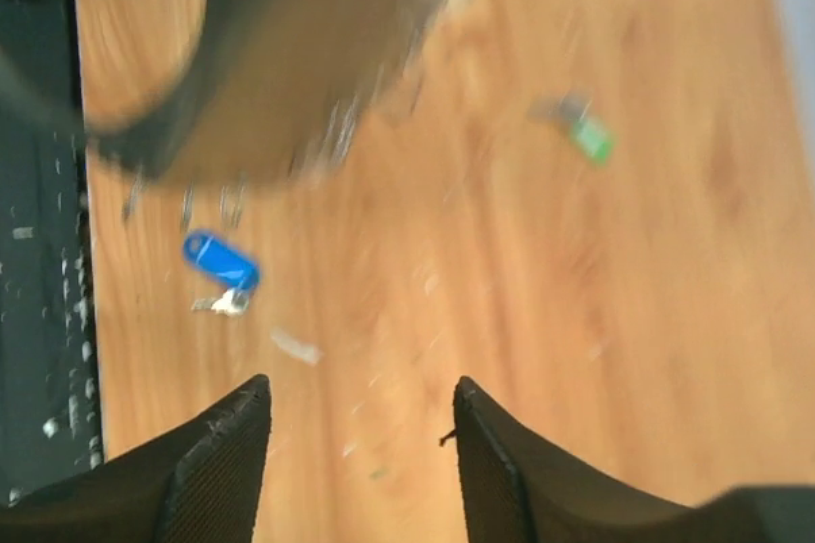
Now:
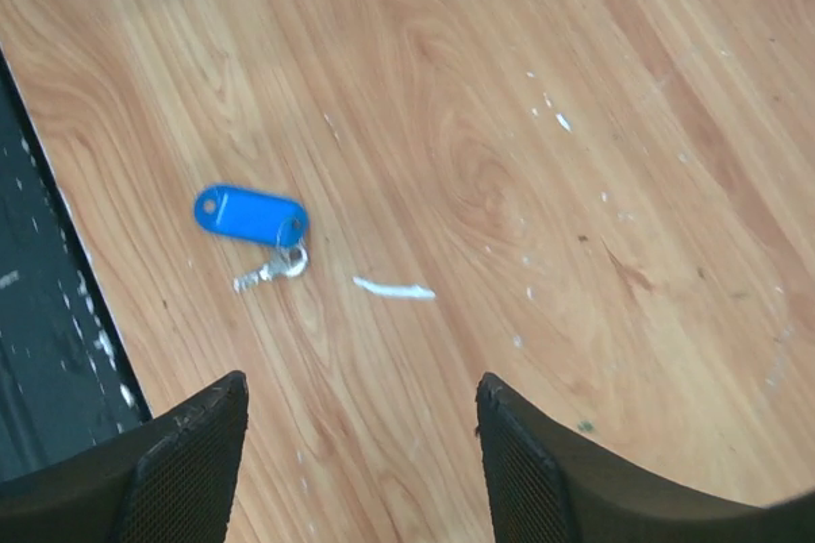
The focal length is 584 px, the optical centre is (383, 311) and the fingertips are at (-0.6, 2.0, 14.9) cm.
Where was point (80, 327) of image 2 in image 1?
[67, 290]
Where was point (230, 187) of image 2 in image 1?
[216, 239]
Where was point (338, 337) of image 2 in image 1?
[248, 366]
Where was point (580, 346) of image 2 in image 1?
[390, 424]
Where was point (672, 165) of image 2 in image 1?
[476, 337]
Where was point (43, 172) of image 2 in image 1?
[80, 168]
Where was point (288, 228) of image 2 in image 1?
[242, 282]
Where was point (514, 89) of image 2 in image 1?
[409, 251]
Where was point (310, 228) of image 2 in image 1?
[256, 287]
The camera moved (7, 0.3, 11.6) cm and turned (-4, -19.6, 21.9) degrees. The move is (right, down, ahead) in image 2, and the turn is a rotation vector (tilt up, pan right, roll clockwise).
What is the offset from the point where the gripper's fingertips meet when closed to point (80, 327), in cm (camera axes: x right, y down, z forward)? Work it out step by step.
Match in image 1: (67, 290)
Lens distortion: small
Corrected for the turn = (67, 290) rotated by (4, 19.6, -21.9) degrees = (294, 325)
Parallax in x = 294 − 80 = 214 px
Pixels from centre = 294 − 383 = -89 px
Depth = (focal length × move right − pixels from centre × move ahead) ÷ parallax = (584 × 7 − (-89) × 11.6) ÷ 214 = (4088 − (-1032.4)) ÷ 214 = 5120.4 ÷ 214 = 23.9 cm
Right of the camera = (x − centre x) × depth ÷ focal length = (80 − 383) × 23.9 ÷ 584 = -12.4 cm
Down from the camera = (y − centre y) × depth ÷ focal length = (327 − 311) × 23.9 ÷ 584 = 0.7 cm
Offset = (right, down, depth) − fingertips = (-12.4, 0.7, 23.9) − (-0.6, 2.0, 14.9) = (-11.8, -1.3, 9.0) cm
Between the fingers? no
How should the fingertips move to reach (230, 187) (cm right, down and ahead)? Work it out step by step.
Match in image 1: (216, 239)
Lens distortion: small
Corrected for the turn = (216, 239) rotated by (4, 19.6, -21.9) degrees = (393, 230)
Parallax in x = 393 − 230 = 163 px
Pixels from centre = 393 − 383 = 10 px
Depth = (focal length × move right − pixels from centre × move ahead) ÷ parallax = (584 × 7 − 10 × 11.6) ÷ 163 = (4088 − 116) ÷ 163 = 3972 ÷ 163 = 24.4 cm
Right of the camera = (x − centre x) × depth ÷ focal length = (230 − 383) × 24.4 ÷ 584 = -6.4 cm
Down from the camera = (y − centre y) × depth ÷ focal length = (187 − 311) × 24.4 ÷ 584 = -5.2 cm
Offset = (right, down, depth) − fingertips = (-6.4, -5.2, 24.4) − (-0.6, 2.0, 14.9) = (-5.8, -7.2, 9.5) cm
Between the fingers? no
